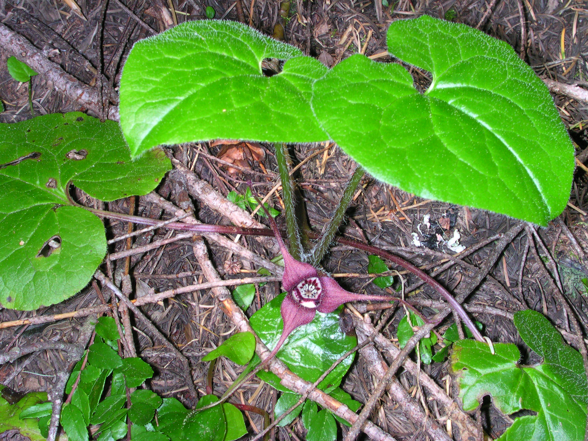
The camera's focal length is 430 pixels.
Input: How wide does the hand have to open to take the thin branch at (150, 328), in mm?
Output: 2 mm
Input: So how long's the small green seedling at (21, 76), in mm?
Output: 23 mm
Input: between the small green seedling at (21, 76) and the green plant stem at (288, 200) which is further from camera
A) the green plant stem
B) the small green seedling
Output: B
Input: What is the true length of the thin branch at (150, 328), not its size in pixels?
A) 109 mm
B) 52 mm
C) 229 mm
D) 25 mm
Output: B
